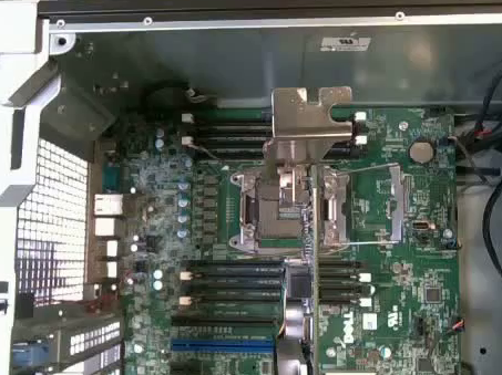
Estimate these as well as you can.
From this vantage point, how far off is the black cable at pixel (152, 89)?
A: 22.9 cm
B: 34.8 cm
B
